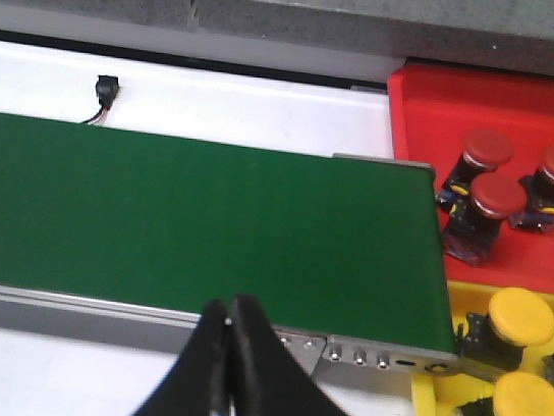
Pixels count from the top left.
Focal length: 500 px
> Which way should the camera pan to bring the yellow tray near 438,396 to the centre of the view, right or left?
right
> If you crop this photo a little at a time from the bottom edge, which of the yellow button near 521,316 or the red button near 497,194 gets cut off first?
the yellow button
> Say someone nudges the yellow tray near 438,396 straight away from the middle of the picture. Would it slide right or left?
right
